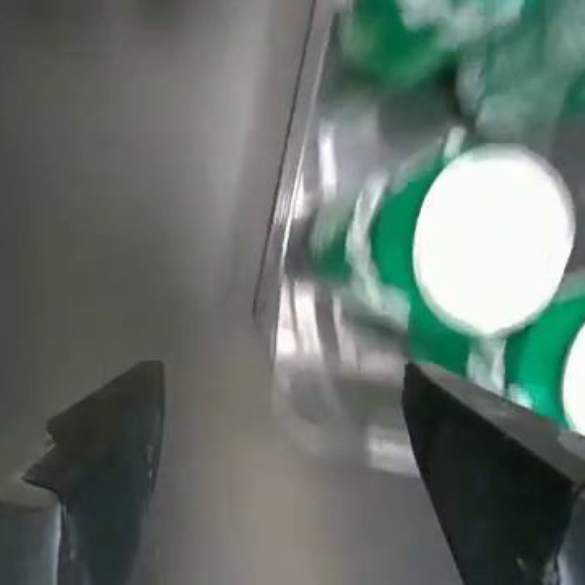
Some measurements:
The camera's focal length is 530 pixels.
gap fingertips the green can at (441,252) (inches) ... 4
